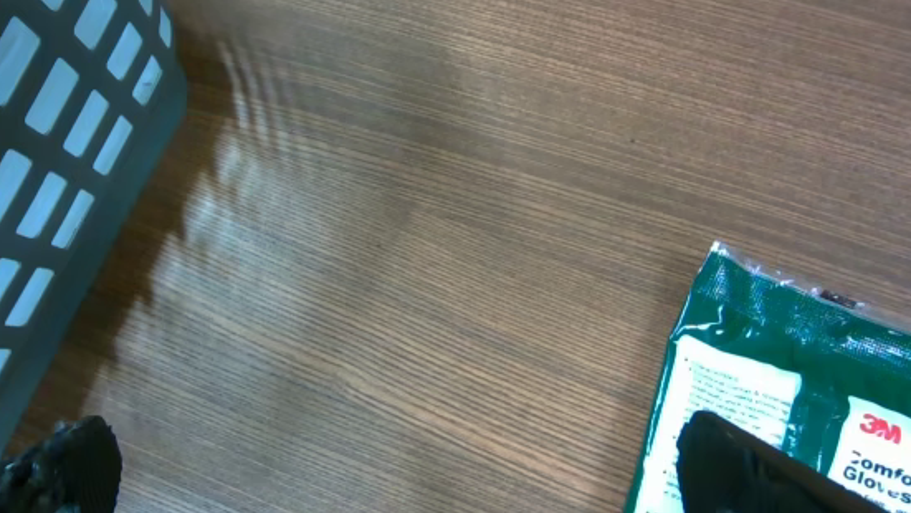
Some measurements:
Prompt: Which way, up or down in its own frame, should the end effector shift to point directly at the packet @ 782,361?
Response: Down

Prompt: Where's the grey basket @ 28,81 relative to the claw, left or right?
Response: Left

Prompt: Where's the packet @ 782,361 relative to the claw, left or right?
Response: Right

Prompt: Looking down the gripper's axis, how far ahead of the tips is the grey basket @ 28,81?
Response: 4.6 inches

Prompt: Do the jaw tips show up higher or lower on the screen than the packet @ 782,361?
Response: Lower

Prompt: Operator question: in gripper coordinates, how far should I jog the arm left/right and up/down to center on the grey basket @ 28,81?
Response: Left by 5.0 inches; up by 1.8 inches

